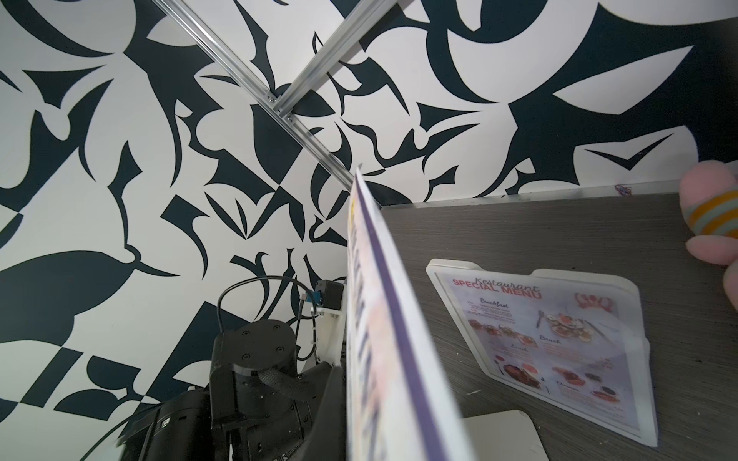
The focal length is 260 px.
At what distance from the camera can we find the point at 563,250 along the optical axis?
405mm

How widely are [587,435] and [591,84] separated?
39.8 cm

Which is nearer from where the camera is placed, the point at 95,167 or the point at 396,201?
the point at 95,167

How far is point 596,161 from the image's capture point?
408mm

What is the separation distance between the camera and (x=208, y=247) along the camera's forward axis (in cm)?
61.2

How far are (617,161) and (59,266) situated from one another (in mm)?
959

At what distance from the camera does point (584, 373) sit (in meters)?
0.244

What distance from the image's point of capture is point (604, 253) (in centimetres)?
36.6

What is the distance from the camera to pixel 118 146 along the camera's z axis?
514 millimetres

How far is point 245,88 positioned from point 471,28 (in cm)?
52.8

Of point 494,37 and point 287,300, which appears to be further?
point 287,300

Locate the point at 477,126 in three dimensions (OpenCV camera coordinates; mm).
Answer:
(221, -178, 464)

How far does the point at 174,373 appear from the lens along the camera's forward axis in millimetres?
583

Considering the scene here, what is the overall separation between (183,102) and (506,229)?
0.726 meters

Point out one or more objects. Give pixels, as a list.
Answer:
- toy (710, 207)

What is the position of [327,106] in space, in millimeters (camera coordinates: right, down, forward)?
(-66, -277, 610)

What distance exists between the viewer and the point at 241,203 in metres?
0.651
